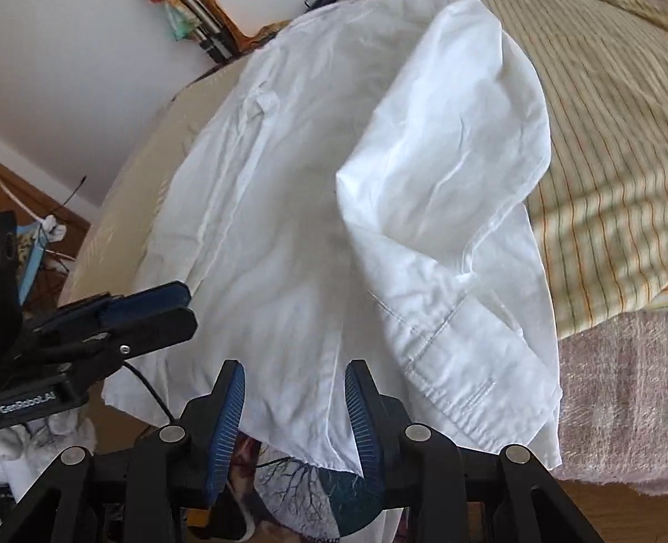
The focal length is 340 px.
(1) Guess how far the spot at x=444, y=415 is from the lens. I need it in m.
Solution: 0.124
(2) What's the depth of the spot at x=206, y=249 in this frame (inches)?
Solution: 10.4
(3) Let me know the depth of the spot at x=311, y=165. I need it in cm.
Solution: 24.3
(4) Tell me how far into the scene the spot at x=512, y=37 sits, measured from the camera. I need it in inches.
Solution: 8.6
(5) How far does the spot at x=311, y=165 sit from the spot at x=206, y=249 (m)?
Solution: 0.109
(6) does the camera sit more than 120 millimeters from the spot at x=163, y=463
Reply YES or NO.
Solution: NO
